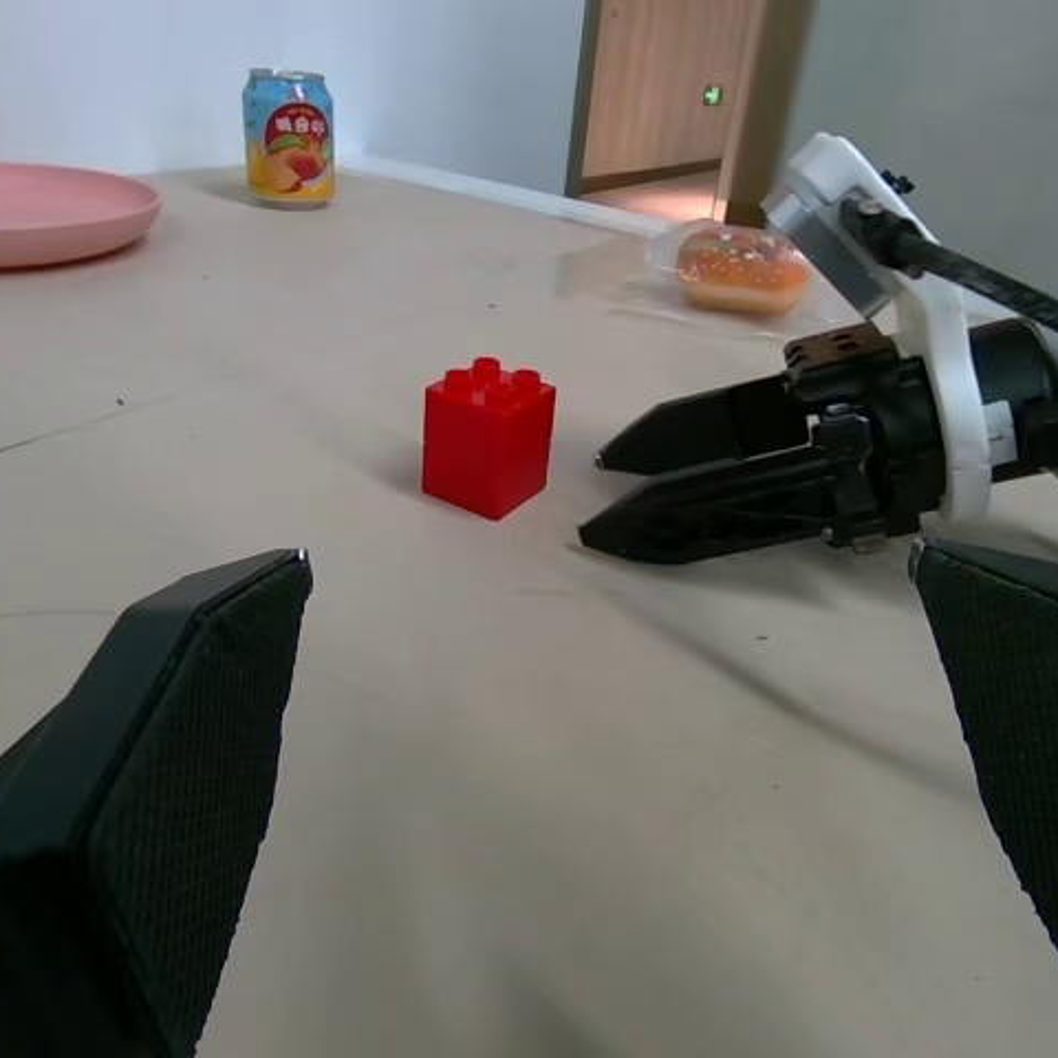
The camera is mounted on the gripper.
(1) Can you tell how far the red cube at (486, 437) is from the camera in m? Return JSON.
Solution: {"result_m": 0.268}
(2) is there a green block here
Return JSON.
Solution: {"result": false}
